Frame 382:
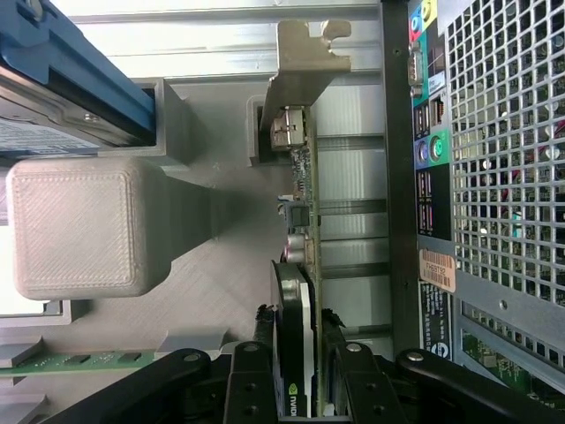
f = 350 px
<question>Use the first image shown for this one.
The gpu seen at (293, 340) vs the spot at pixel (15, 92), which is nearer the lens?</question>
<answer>That's the spot at pixel (15, 92).</answer>
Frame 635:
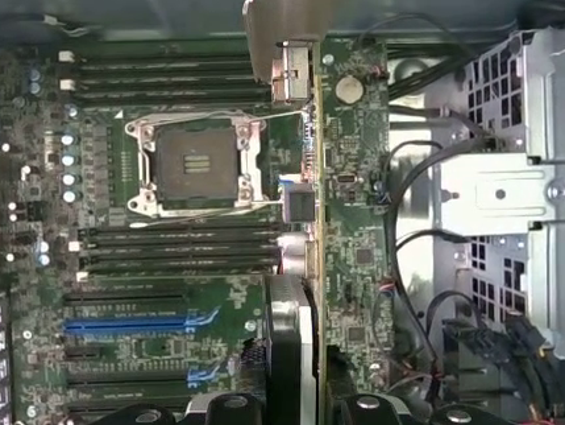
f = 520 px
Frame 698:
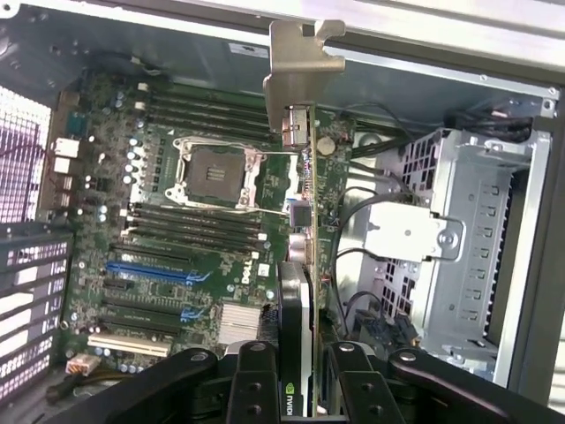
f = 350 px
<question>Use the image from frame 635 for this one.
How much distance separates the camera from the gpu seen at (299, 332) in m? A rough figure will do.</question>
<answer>The gpu seen at (299, 332) sits about 0.13 m away.</answer>
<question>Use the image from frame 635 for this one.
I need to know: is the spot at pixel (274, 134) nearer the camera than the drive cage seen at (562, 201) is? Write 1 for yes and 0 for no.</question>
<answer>0</answer>
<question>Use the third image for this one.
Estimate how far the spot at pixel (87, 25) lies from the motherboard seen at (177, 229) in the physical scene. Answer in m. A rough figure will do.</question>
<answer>I'd say 0.20 m.</answer>
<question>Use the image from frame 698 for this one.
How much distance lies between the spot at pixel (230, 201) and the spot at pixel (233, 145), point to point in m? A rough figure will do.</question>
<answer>~0.06 m</answer>
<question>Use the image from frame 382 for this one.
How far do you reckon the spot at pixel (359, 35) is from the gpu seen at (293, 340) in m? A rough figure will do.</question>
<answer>~0.18 m</answer>
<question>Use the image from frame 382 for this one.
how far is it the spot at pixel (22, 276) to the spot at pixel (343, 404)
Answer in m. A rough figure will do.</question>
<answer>They're about 0.08 m apart.</answer>
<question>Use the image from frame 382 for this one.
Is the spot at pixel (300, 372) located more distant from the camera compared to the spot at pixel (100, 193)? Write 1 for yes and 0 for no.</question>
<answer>1</answer>
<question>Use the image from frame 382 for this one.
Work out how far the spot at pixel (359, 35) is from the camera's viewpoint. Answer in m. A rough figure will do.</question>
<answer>About 0.21 m.</answer>
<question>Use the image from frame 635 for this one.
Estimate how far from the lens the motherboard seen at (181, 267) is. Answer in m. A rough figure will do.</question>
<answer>Approximately 0.38 m.</answer>
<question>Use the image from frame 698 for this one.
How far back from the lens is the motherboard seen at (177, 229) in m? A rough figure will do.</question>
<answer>Maybe 0.38 m.</answer>
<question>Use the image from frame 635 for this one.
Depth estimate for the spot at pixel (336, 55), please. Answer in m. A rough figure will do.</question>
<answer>Somewhere near 0.38 m.</answer>
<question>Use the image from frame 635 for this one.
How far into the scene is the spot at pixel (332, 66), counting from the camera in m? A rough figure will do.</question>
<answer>I'd say 0.38 m.</answer>
